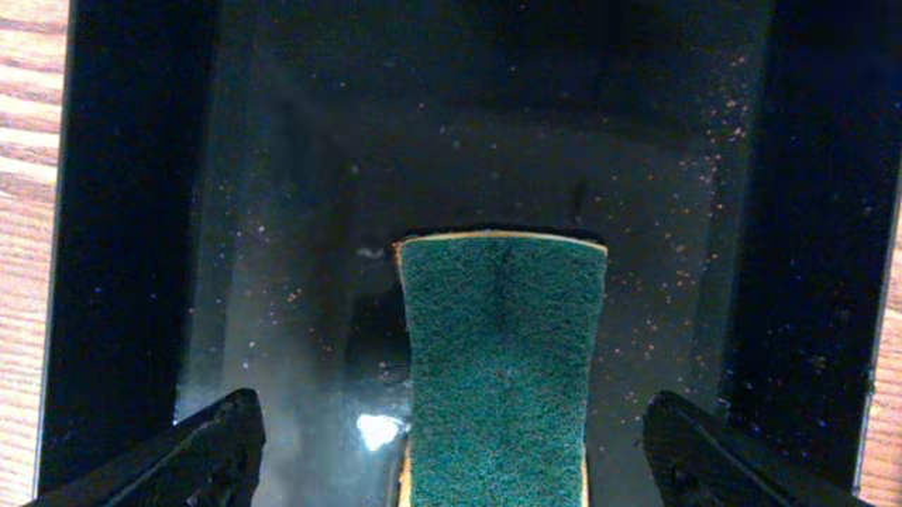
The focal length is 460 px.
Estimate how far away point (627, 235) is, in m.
0.139
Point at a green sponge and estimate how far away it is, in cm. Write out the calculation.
Pixel: (502, 288)
Edges: (411, 369), (587, 367)
Span in the image = √((587 - 411)² + (369 - 367)²) = 176 px
Physical span ≈ 5.3 cm
Distance = focal length × physical span / span in the image = 460 × 5.3 / 176 = 13.9 cm
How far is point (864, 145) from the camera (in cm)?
10.6
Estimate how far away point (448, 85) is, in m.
0.139
